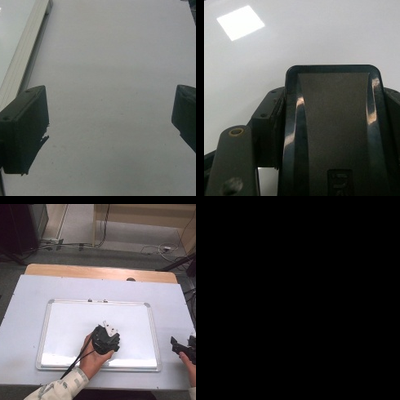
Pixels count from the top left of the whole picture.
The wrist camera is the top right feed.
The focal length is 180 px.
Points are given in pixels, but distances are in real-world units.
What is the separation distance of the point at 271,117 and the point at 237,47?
10.6 centimetres

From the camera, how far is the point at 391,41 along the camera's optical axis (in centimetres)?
14.9

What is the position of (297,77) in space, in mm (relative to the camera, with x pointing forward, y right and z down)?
(90, -2, -11)

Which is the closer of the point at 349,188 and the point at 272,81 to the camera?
the point at 349,188

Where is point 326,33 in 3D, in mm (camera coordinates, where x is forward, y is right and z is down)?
(158, 23, -58)

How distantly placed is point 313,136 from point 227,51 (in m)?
0.117

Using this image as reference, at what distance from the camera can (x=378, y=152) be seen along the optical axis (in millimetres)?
72

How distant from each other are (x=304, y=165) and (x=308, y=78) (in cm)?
4.2

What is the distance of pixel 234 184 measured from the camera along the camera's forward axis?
4.9 centimetres

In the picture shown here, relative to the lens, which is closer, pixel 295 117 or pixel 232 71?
pixel 295 117

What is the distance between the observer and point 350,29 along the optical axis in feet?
0.522

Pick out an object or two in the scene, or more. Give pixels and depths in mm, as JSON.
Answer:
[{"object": "black eraser", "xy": [332, 122], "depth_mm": 79}]

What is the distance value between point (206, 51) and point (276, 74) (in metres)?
0.066

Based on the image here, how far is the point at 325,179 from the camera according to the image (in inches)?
2.69

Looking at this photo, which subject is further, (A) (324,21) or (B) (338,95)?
(A) (324,21)

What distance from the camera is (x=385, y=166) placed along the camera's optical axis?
0.228ft

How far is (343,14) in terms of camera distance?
169mm

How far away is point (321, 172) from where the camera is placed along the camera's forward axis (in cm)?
7.0
